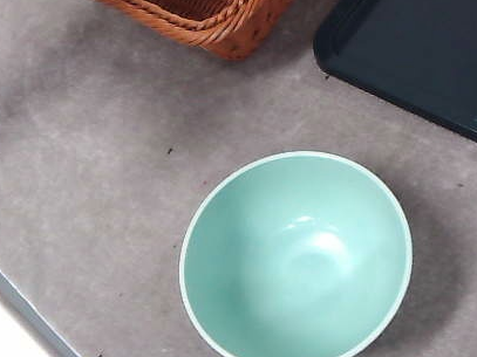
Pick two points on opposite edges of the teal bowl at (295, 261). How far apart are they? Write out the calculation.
Physical size ≈ 10.7 cm
Opposite edges: (183, 303), (406, 221)
Size in the image = sqrt((406 - 183)^2 + (303 - 221)^2) = 238 px
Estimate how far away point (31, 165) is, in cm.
43.3
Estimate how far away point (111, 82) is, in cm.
43.2
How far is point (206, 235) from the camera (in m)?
0.277
